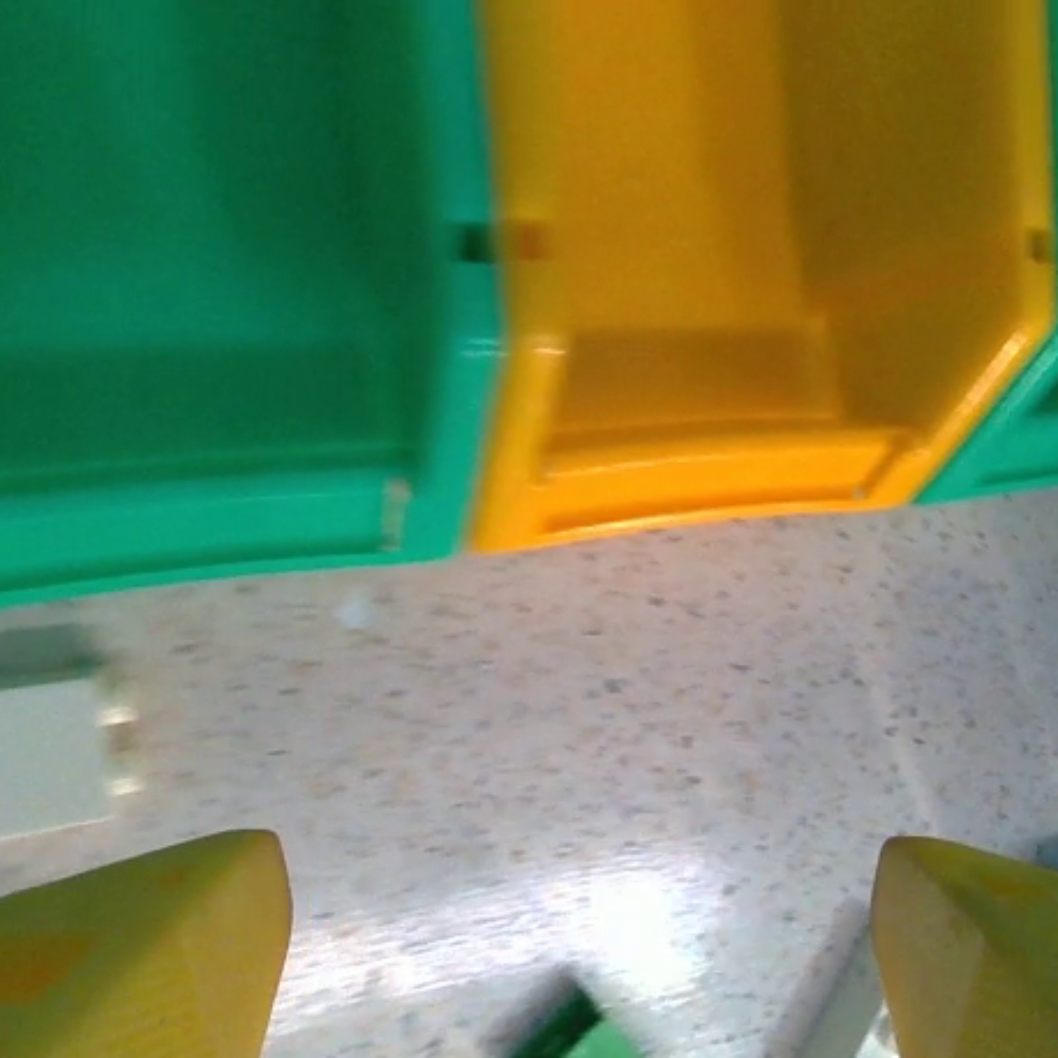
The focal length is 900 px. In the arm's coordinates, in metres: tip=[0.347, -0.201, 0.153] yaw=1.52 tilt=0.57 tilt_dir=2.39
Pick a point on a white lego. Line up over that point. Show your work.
White lego: at (1, 751)
Going straight down, the gripper lands at: (365, 667)
Gap right in the picture ≈ -0.077 m
Gap up in the picture ≈ -0.011 m
Picture right, in the arm's axes = (cos(yaw), sin(yaw)) = (cos(1.52), sin(1.52)) = (0.051, 0.999)
Picture up, in the arm's axes = (-sin(yaw), cos(yaw)) = (-0.999, 0.051)
Move = gap right × picture right + gap up × picture up = -0.077 × (0.051, 0.999) + (-0.011) × (-0.999, 0.051) = (0.007, -0.077) m
Target = tip + move = (0.347, -0.201) + (0.007, -0.077) = (0.354, -0.278) m
Distance to move = √(0.007² + (-0.077)²) = 0.077 m
Lined up before moving (within 0.02 m)? 0.077 ≥ 0.02, so no
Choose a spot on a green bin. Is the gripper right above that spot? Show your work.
Green bin: at (128, 301)
Going straight down, the gripper lands at: (365, 667)
Gap right in the picture ≈ -0.051 m
Gap up in the picture ≈ 0.086 m
Picture right, in the arm's axes = (cos(yaw), sin(yaw)) = (cos(1.52), sin(1.52)) = (0.051, 0.999)
Picture up, in the arm's axes = (-sin(yaw), cos(yaw)) = (-0.999, 0.051)
Move = gap right × picture right + gap up × picture up = -0.051 × (0.051, 0.999) + 0.086 × (-0.999, 0.051) = (-0.089, -0.047) m
Target = tip + move = (0.347, -0.201) + (-0.089, -0.047) = (0.258, -0.248) m
Distance to move = √((-0.089)² + (-0.047)²) = 0.101 m
Lined up (within 0.02 m)? 0.101 ≥ 0.02, so no
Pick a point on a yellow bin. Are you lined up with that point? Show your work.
Yellow bin: at (751, 255)
Going straight down, the gripper lands at: (365, 667)
Gap right in the picture ≈ 0.106 m
Gap up in the picture ≈ 0.110 m
Picture right, in the arm's axes = (cos(yaw), sin(yaw)) = (cos(1.52), sin(1.52)) = (0.051, 0.999)
Picture up, in the arm's axes = (-sin(yaw), cos(yaw)) = (-0.999, 0.051)
Move = gap right × picture right + gap up × picture up = 0.106 × (0.051, 0.999) + 0.110 × (-0.999, 0.051) = (-0.104, 0.112) m
Target = tip + move = (0.347, -0.201) + (-0.104, 0.112) = (0.243, -0.089) m
Distance to move = √((-0.104)² + 0.112²) = 0.153 m
Lined up (within 0.02 m)? 0.153 ≥ 0.02, so no
